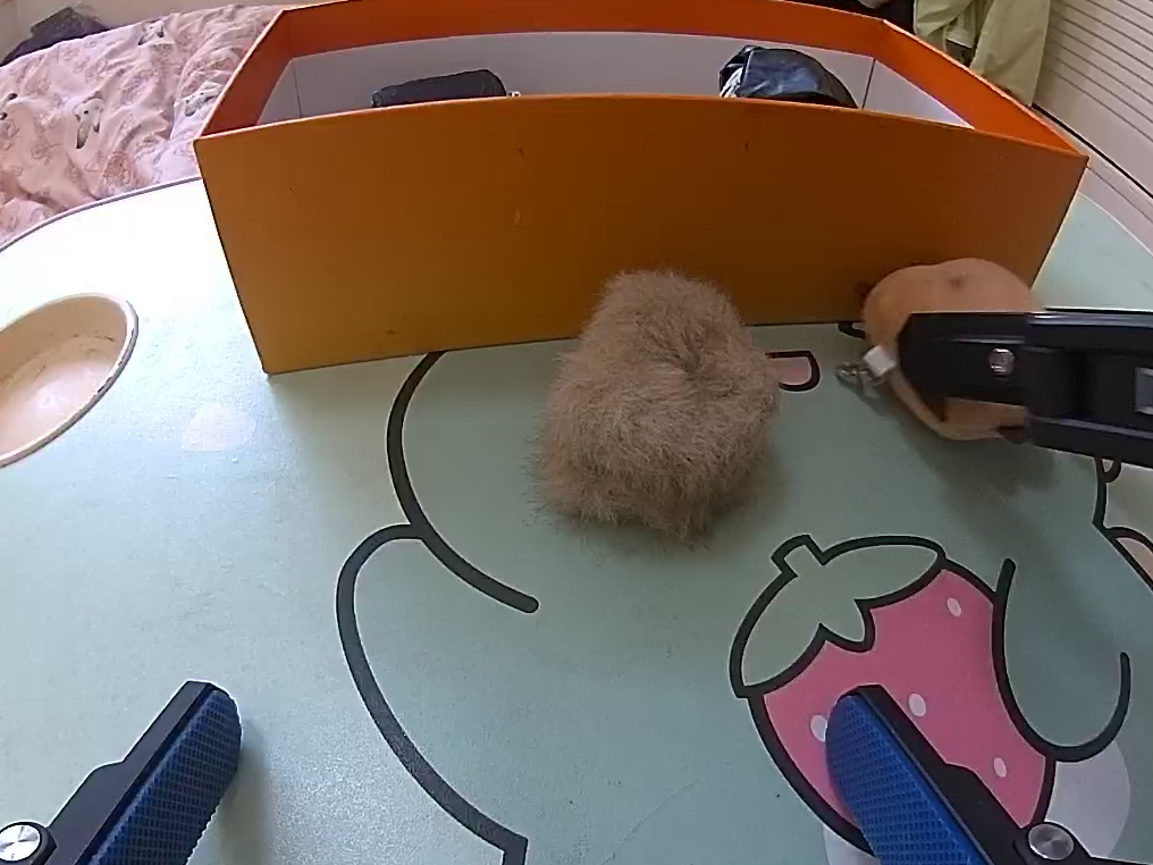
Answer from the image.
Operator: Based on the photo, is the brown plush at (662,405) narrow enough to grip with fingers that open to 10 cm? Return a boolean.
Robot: true
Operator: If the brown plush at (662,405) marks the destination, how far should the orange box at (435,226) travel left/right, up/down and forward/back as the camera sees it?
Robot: right 4.4 cm, down 4.2 cm, back 2.1 cm
